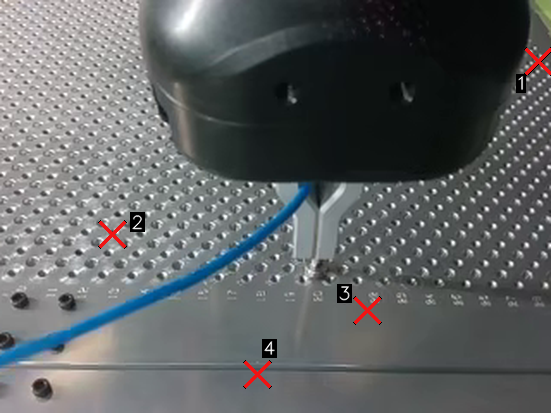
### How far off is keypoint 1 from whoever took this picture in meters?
0.648 meters

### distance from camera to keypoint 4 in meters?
0.318 meters

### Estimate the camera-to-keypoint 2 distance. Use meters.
0.395 meters

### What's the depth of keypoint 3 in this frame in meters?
0.358 meters

